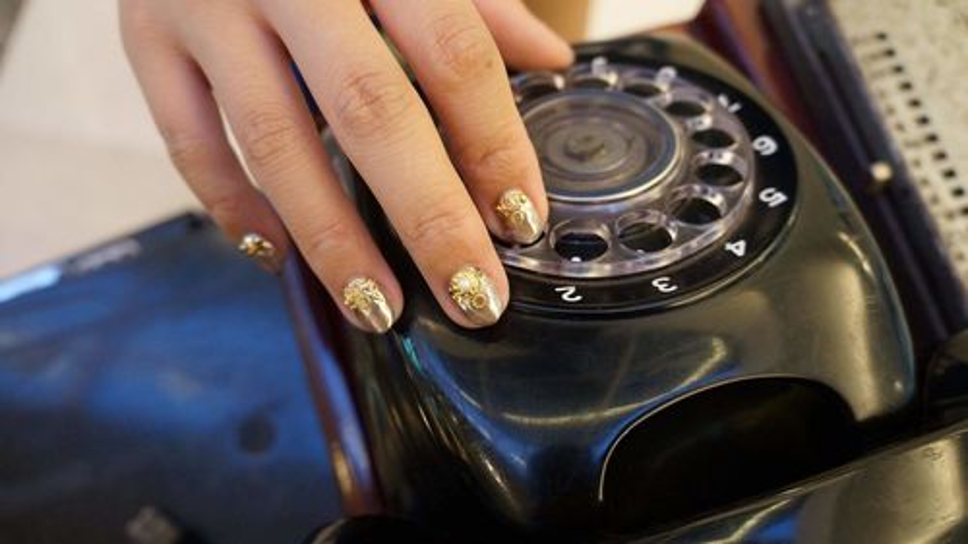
Next: the surface at (70, 434) or the rotary phone located at (626, 322), which is closer to the camera? -> rotary phone located at (626, 322)
Next: the surface at (254, 409) or the surface at (566, 438), which is closer to the camera? -> surface at (566, 438)
What distance is the surface at (86, 388) from the camera at, in metres? Digits only. -> 0.565
